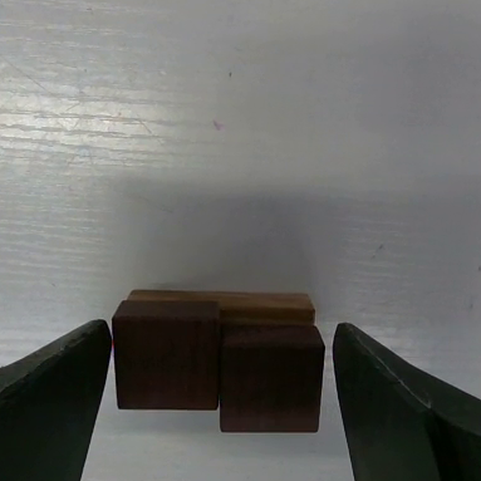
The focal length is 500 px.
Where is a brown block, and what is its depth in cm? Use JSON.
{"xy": [165, 340], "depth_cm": 13.8}
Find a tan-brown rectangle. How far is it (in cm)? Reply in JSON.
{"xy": [240, 307], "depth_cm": 15.4}
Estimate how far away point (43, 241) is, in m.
0.158
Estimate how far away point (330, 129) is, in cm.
15.0
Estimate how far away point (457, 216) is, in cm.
15.9
